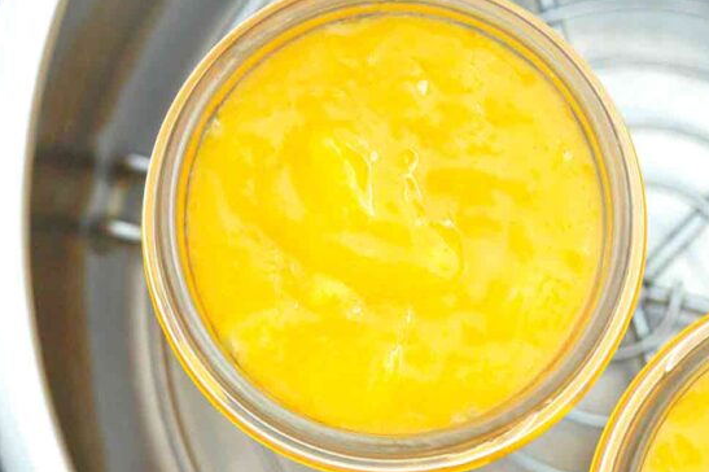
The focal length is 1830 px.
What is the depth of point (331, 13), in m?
0.314
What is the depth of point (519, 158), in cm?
30.5
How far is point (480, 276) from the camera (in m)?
0.301
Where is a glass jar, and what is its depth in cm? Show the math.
Pixel: (508, 410)
Opposite edges: (179, 97), (603, 363)
Size in pixels = sqrt((603 - 179)^2 + (363 - 97)^2) = 501 px
Physical size ≈ 8.4 cm
Depth = focal length * physical size / size in pixels = 1830 * 8.4 / 501 = 30.7 cm
